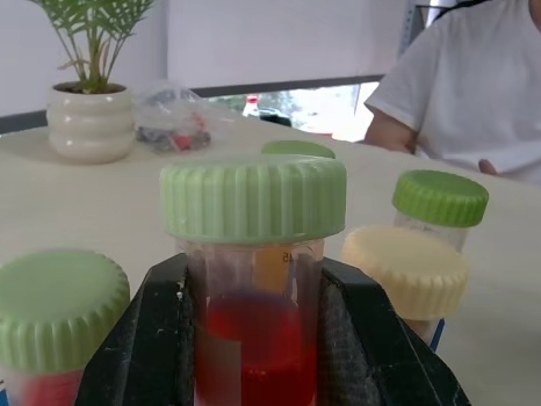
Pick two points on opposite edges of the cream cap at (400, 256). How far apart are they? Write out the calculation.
True size ≈ 3.4 cm
Edge pixels: (370, 226), (454, 309)
Apparent size = √((454 - 370)² + (309 - 226)²) = 118 px
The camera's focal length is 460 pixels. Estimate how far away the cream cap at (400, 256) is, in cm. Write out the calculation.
Depth = focal length × true size / apparent size = 460 × 3.4 / 118 = 13.3 cm
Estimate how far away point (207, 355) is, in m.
0.084
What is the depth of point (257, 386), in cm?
8.1
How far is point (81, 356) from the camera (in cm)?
9.5
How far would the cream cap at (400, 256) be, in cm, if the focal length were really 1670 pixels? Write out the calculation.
Depth = focal length × true size / apparent size = 1670 × 3.4 / 118 = 48.1 cm
